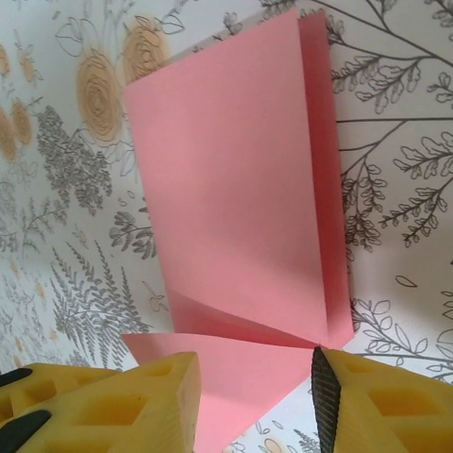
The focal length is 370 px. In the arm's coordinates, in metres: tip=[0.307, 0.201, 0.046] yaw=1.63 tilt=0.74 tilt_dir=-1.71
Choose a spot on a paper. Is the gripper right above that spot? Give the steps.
Paper: at (247, 222)
Spot straight below the gripper: (319, 319)
Offset right in the picture ≈ -0.027 m
Offset up in the picture ≈ 0.027 m
Picture right, in the arm's axes = (cos(yaw), sin(yaw)) = (cos(1.63), sin(1.63)) = (-0.059, 0.998)
Picture up, in the arm's axes = (-sin(yaw), cos(yaw)) = (-0.998, -0.059)
Move = offset right · picture right + offset up · picture up = -0.027 · (-0.059, 0.998) + 0.027 · (-0.998, -0.059) = (-0.025, -0.029) m
Goal = tip + move = (0.307, 0.201) + (-0.025, -0.029) = (0.282, 0.172) m
Length of the move = √((-0.025)² + (-0.029)²) = 0.038 m
Lined up (within 0.02 m)? 0.038 ≥ 0.02, so no
